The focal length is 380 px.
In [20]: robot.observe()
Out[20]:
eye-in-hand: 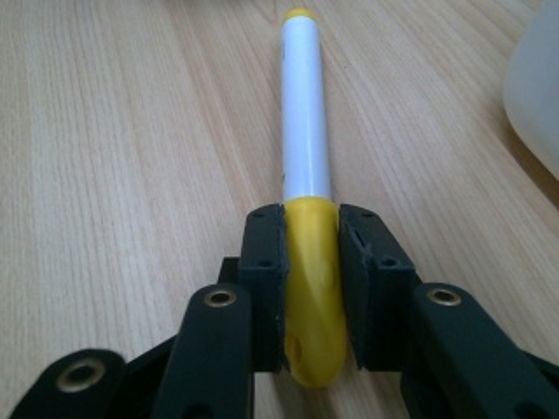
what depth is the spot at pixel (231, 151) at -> 5.2 inches
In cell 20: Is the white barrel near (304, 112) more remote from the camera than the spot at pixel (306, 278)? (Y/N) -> Y
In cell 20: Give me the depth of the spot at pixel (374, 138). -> 5.4 inches
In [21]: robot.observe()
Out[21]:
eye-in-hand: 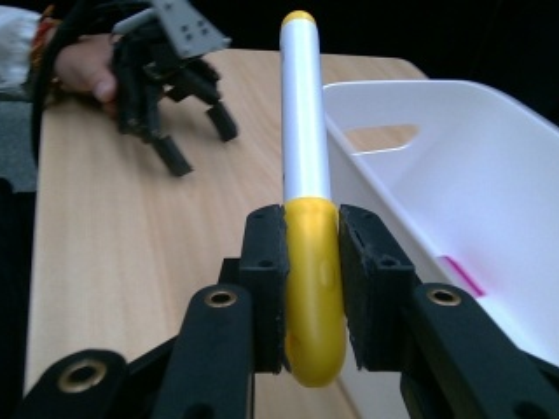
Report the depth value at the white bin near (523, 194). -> 11.6 inches
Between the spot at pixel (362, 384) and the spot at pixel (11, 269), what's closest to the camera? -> The spot at pixel (362, 384)
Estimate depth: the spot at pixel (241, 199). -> 14.4 inches
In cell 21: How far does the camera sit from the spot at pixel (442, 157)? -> 13.2 inches
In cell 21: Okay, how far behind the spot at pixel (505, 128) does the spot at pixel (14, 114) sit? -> 40.6 inches
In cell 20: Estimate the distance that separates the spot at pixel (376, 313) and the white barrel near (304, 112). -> 2.5 inches
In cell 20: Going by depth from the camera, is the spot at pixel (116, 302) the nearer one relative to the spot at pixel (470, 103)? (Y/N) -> Y
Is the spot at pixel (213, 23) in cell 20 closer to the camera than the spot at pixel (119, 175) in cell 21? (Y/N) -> Y
